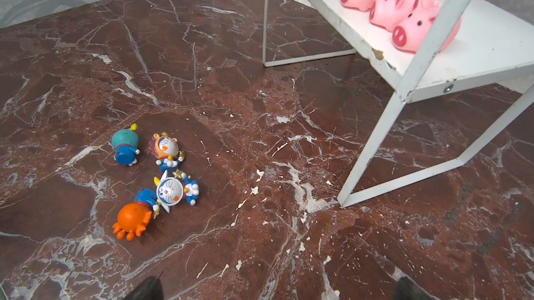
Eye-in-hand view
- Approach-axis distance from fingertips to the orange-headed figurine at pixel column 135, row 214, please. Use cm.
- 12.6 centimeters
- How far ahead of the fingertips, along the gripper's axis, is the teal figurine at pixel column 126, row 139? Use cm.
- 20.8 centimeters
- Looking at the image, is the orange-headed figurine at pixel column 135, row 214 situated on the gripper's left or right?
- left
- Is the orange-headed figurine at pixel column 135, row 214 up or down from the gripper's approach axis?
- down
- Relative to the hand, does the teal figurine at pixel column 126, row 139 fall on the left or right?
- left
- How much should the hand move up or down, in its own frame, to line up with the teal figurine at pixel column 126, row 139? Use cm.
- down by 3.1 centimeters
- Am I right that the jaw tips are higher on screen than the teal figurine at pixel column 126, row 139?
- no
